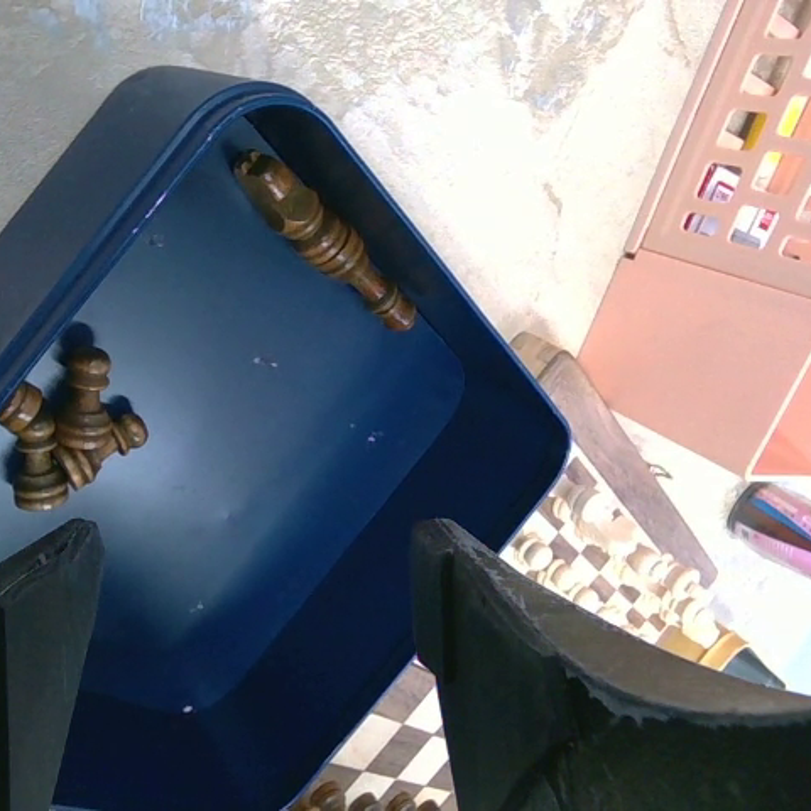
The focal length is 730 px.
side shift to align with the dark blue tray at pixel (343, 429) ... Right by 0.023m
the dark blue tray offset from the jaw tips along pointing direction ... 0.099m
